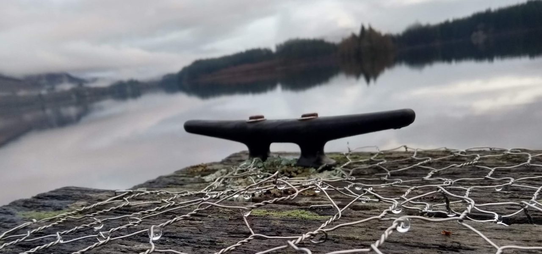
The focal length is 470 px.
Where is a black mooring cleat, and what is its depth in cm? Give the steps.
Pixel: (300, 131)
Edge pixels: (186, 130), (413, 120)
Apparent size = sqrt((413 - 186)^2 + (130 - 120)^2) = 227 px
Actual size: about 24.0 cm
Depth = focal length * actual size / apparent size = 470 * 24.0 / 227 = 49.7 cm
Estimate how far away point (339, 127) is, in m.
0.478
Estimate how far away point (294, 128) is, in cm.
49.8
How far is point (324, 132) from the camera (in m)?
0.487
